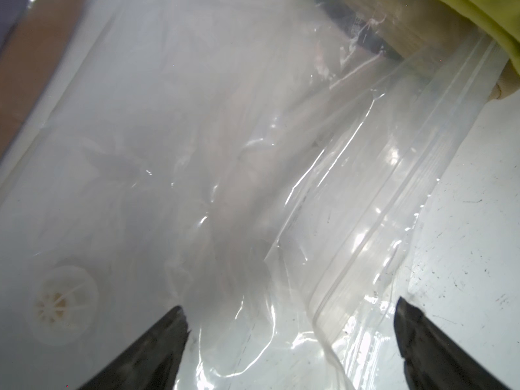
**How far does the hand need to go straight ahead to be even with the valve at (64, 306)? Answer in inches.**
About 2.2 inches

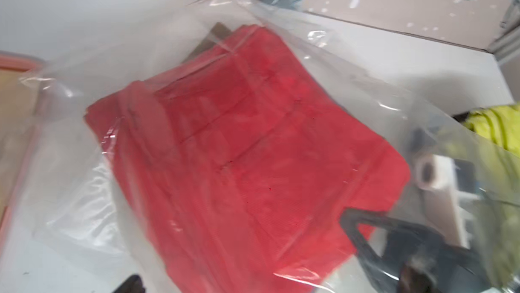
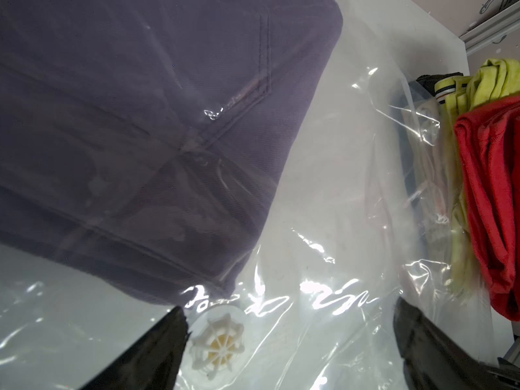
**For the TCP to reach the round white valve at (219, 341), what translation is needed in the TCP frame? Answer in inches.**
Left by 2.3 inches; down by 3.7 inches; forward by 1.7 inches

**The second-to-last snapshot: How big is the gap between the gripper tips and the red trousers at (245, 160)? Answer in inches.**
About 7.0 inches

